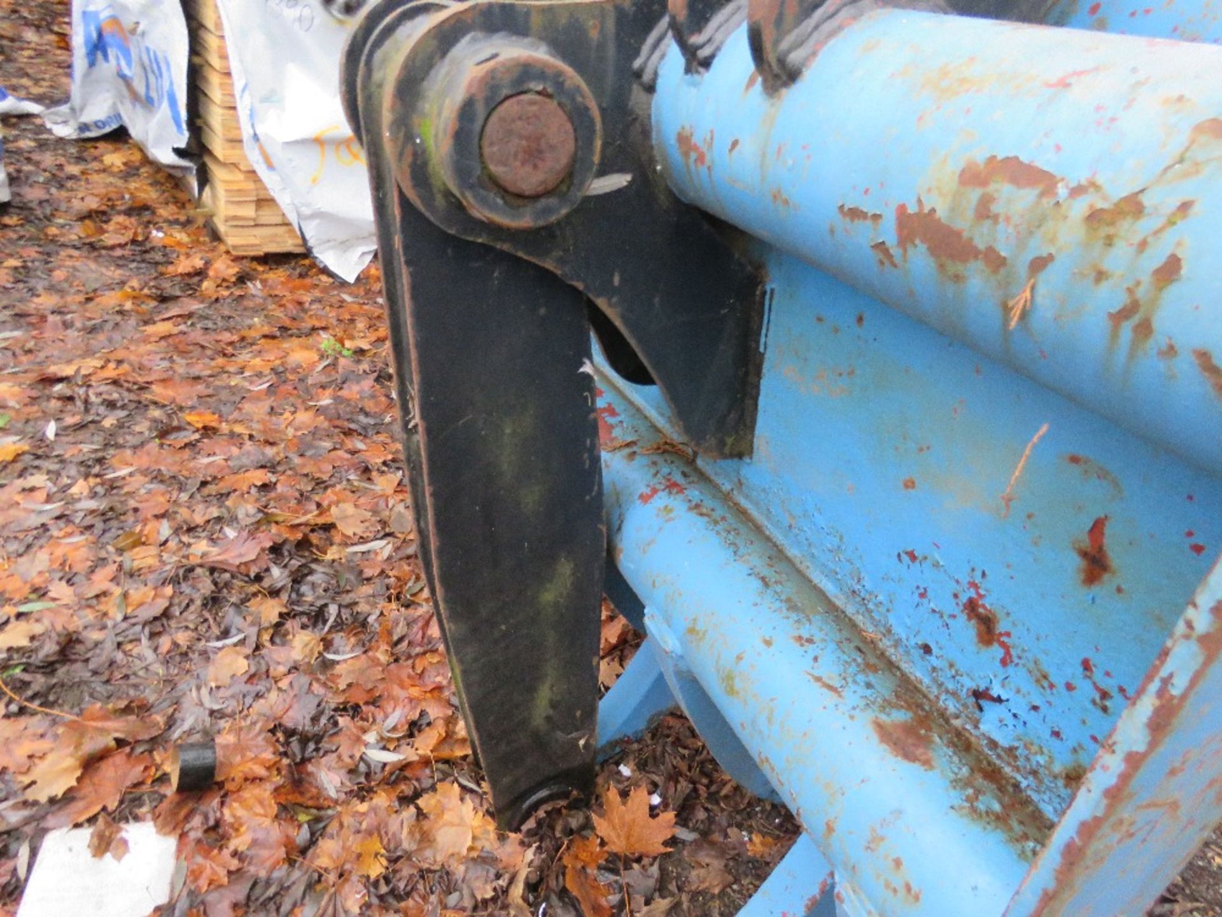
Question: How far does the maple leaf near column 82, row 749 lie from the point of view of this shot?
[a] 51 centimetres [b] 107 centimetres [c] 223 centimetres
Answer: [b]

